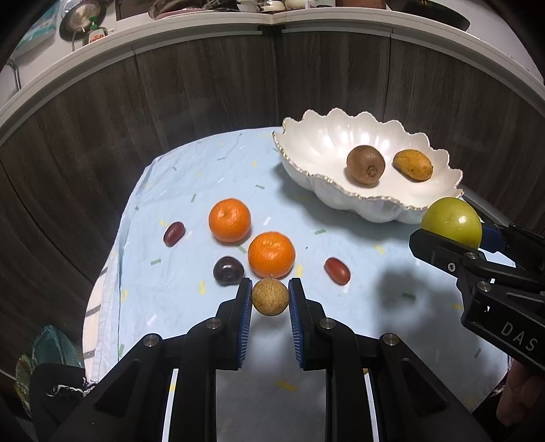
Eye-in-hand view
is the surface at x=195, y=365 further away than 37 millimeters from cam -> yes
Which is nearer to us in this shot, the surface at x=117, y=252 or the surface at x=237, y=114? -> the surface at x=117, y=252
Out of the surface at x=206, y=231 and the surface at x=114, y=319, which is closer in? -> the surface at x=114, y=319
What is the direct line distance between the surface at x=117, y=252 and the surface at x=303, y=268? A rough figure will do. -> about 232 millimeters
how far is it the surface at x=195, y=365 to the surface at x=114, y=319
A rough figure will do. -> about 188 millimeters
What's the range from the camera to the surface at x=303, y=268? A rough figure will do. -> about 206 millimeters
